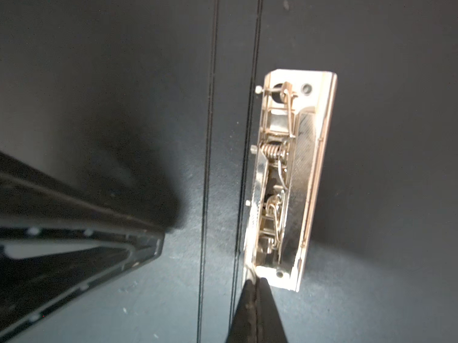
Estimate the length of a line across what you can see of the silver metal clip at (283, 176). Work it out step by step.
True size: about 3.0 cm
Endpoints: (254, 172), (318, 182)
Size in pixels = sqrt((318 - 254)^2 + (182 - 172)^2) = 65 px
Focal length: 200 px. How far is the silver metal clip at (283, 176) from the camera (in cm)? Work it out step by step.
Distance from the camera = focal length * true size / size in pixels = 200 * 3.0 / 65 = 9.2 cm
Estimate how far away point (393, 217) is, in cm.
9.2
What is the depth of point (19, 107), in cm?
12.3
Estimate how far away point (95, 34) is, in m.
0.104
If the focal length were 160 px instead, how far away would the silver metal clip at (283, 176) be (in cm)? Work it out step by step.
Distance from the camera = focal length * true size / size in pixels = 160 * 3.0 / 65 = 7.4 cm
